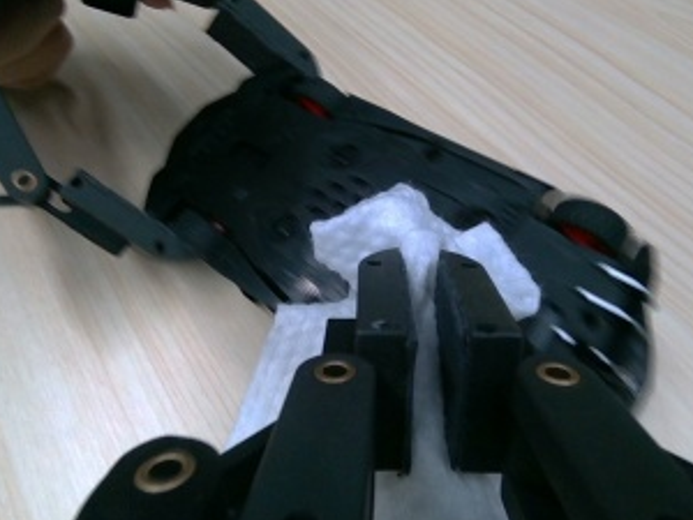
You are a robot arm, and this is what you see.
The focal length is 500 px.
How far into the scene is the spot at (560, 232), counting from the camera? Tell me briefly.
Maybe 10.5 cm.
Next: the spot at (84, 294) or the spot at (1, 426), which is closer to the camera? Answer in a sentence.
Pretty sure it's the spot at (1, 426).
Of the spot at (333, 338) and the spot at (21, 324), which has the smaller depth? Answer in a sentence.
The closer one is the spot at (333, 338).
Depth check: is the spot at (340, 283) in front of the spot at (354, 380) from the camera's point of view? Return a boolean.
False
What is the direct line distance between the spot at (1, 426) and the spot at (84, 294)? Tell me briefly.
Roughly 4.2 cm.
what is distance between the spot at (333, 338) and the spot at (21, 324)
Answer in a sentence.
That's roughly 12.1 cm.
